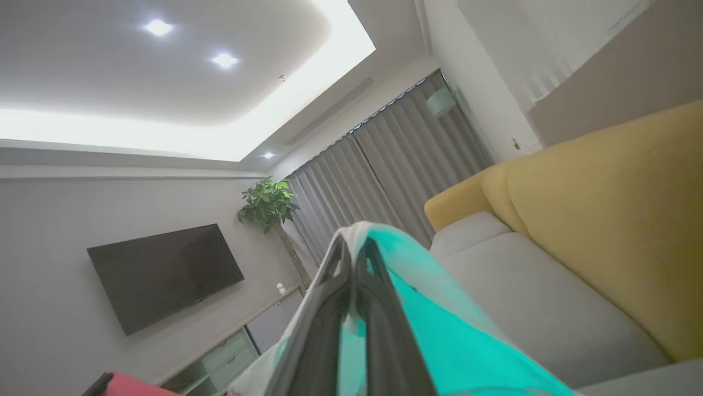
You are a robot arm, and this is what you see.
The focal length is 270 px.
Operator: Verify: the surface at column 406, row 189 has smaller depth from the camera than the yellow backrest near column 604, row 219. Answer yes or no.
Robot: no
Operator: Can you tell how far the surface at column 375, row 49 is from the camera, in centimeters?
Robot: Approximately 301.3 centimeters.
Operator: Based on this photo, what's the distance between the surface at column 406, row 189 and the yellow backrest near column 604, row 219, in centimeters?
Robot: 332.7 centimeters or so.
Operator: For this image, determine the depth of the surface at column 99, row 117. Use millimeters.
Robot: It's roughly 2115 millimeters from the lens.
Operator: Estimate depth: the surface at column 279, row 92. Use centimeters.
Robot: Approximately 298.5 centimeters.
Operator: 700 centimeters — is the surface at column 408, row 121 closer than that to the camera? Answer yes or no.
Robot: yes
